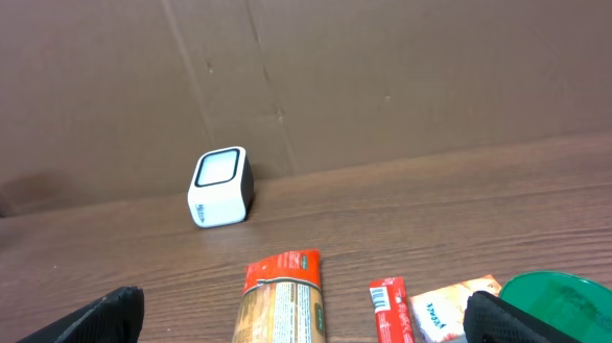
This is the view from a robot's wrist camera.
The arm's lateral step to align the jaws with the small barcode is seven centimetres right.
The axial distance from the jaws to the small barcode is eighteen centimetres.
